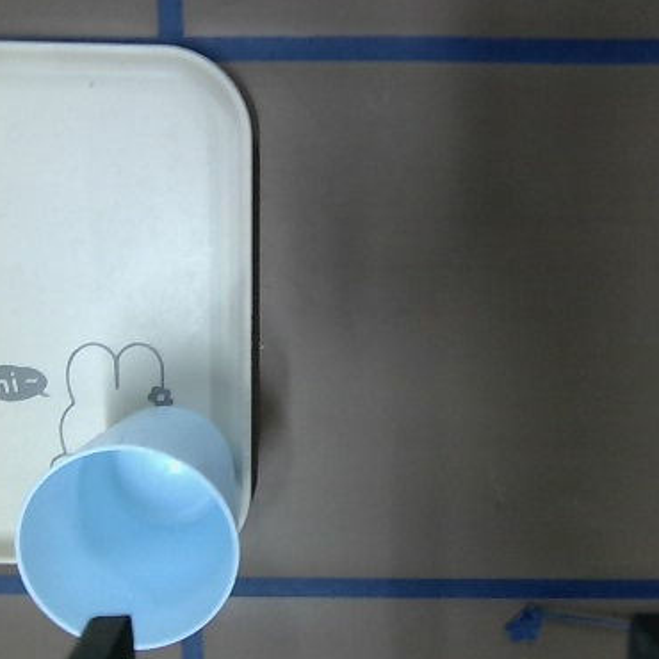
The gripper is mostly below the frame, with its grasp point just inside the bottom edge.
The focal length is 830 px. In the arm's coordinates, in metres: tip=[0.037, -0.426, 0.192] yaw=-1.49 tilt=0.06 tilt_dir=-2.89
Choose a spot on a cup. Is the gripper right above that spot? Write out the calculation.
Cup: at (129, 524)
Spot straight below the gripper: (352, 390)
Offset right in the image ~ -0.098 m
Offset up in the image ~ -0.053 m
Image right, in the arm's axes = (cos(yaw), sin(yaw)) = (cos(-1.49), sin(-1.49)) = (0.081, -0.997)
Image up, in the arm's axes = (-sin(yaw), cos(yaw)) = (0.997, 0.081)
Move = offset right * image right + offset up * image up = -0.098 * (0.081, -0.997) + (-0.053) * (0.997, 0.081) = (-0.061, 0.093) m
Target = tip + move = (0.037, -0.426) + (-0.061, 0.093) = (-0.024, -0.333) m
Distance to move = sqrt((-0.061)**2 + 0.093**2) = 0.111 m
Lined up (within 0.02 m)? 0.111 >= 0.02, so no
